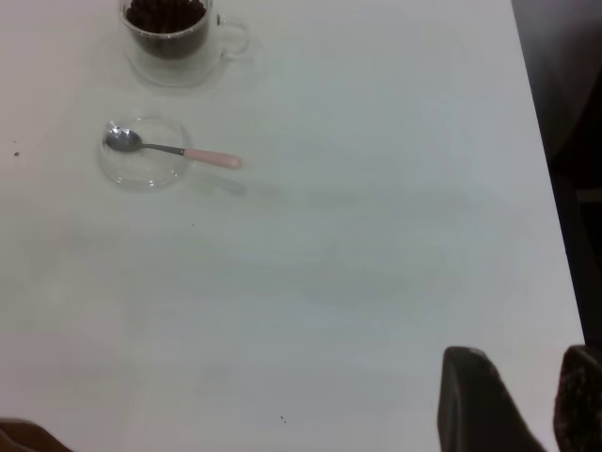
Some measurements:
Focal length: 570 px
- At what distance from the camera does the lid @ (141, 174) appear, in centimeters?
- Around 54.2 cm
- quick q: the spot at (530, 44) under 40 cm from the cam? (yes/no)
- No
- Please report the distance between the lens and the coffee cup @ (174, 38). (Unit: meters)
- Around 0.530 m
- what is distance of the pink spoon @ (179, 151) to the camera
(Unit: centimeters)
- Around 55.5 cm
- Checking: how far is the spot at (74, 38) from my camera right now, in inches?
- Around 24.3 in
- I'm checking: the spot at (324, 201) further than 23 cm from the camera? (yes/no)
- Yes
